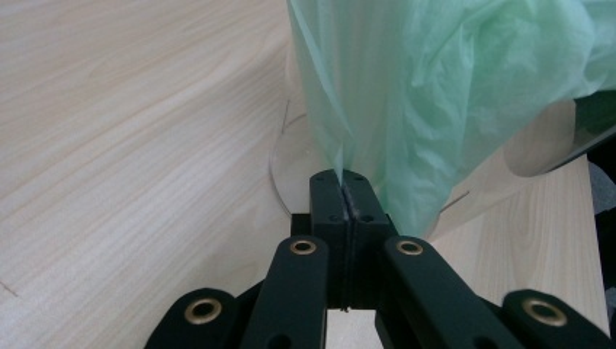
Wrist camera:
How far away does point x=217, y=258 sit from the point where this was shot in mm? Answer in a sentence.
The depth is 183 mm.

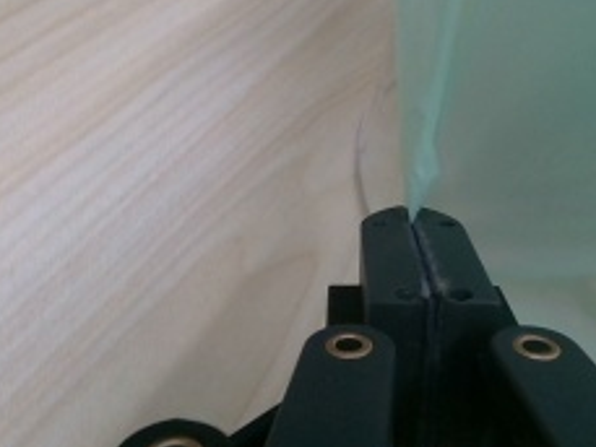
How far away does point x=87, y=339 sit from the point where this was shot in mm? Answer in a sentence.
The depth is 156 mm.

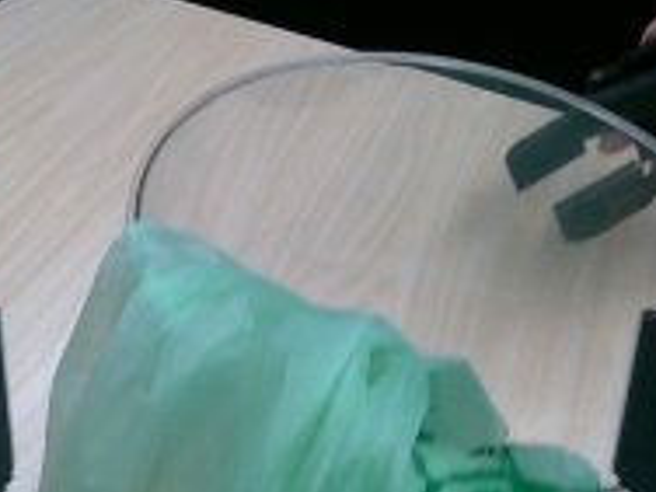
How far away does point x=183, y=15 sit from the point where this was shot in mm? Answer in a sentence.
The depth is 590 mm.

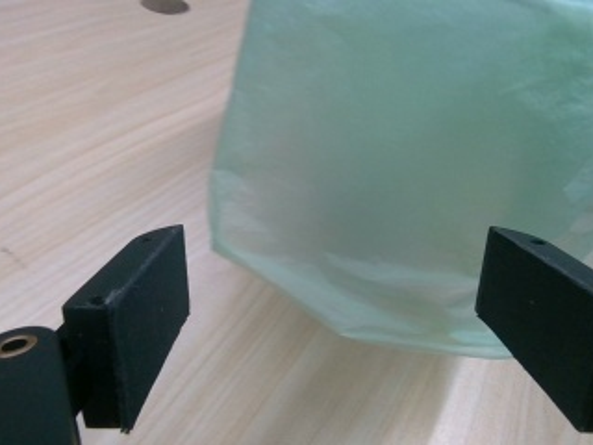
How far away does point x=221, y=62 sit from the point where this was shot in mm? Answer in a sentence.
The depth is 369 mm.

